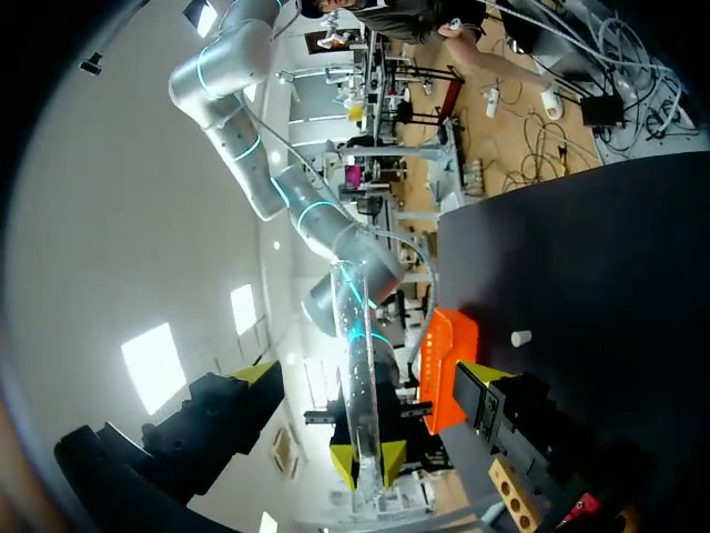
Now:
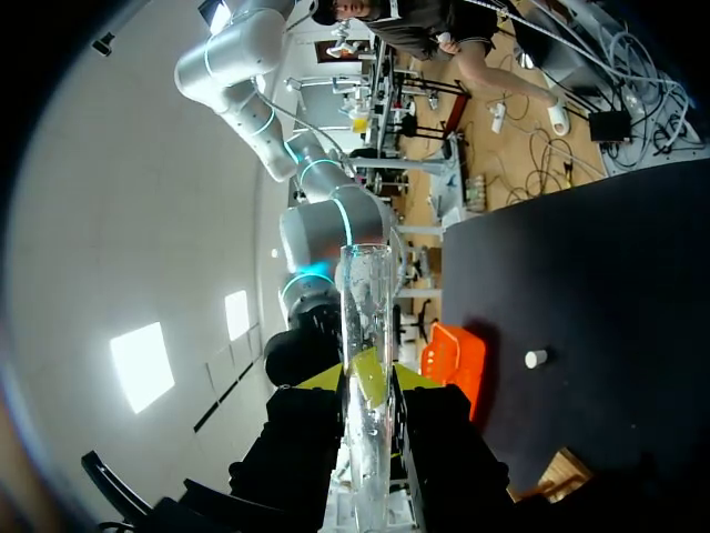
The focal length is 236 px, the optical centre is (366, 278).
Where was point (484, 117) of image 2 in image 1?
[478, 102]
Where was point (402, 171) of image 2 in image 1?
[399, 158]
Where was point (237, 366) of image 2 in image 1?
[247, 360]
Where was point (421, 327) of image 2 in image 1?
[424, 310]
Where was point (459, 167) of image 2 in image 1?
[456, 152]
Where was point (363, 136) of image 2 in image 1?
[359, 123]
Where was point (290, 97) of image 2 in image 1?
[283, 89]
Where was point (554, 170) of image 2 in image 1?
[548, 154]
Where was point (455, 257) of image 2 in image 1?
[449, 244]
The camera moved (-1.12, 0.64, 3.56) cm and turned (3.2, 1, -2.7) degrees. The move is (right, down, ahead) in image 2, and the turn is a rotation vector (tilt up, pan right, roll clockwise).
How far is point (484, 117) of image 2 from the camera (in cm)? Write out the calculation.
Same point in image 1: (478, 102)
Lens distortion: too large to triangulate
Depth by eye ≈ 135.3 cm
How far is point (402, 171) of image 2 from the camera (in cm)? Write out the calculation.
Same point in image 1: (399, 158)
Lens distortion: too large to triangulate
Depth by eye ≈ 416.5 cm
